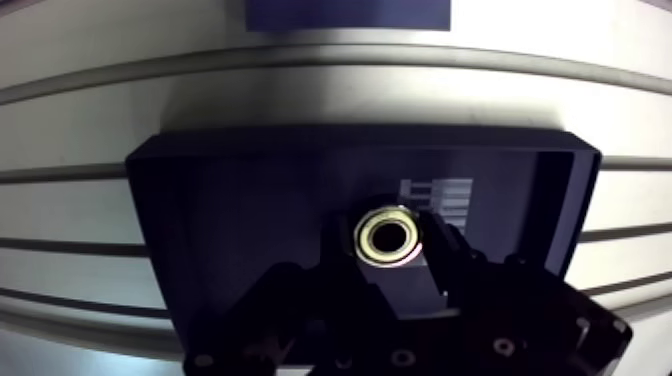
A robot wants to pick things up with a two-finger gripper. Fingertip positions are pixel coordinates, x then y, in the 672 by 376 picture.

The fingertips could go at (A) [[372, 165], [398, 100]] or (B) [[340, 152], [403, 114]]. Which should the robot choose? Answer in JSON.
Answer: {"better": "A", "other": "finger_hits_object"}

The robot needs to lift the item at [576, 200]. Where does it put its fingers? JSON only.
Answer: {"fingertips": [[377, 162], [378, 104]]}

